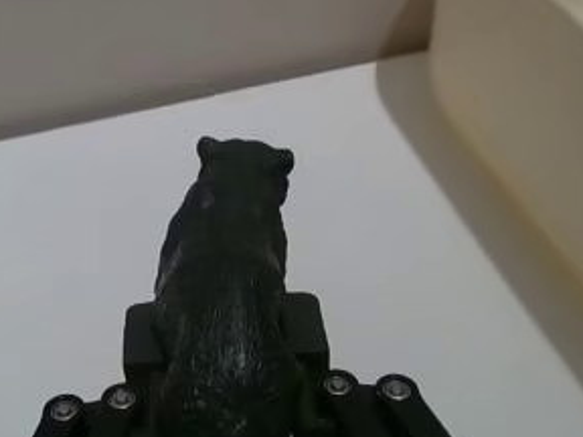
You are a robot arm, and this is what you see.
In this picture, how far from the camera is the surface at (399, 344), in mm? -> Close to 235 mm.
Which object, the surface at (59, 421) or the surface at (436, 379), has more distance to the camera? -> The surface at (436, 379) is further away.
How far back from the lens is the surface at (270, 191), in mm? -> Maybe 187 mm.
How far from the camera would you say the surface at (154, 112) is, in mm? -> Close to 305 mm.
Is the surface at (177, 395) more than 300 mm from where the picture was taken? Reply YES or NO. -> NO
Is the surface at (31, 338) less than 100 mm away from where the picture was taken? Reply YES or NO. -> NO
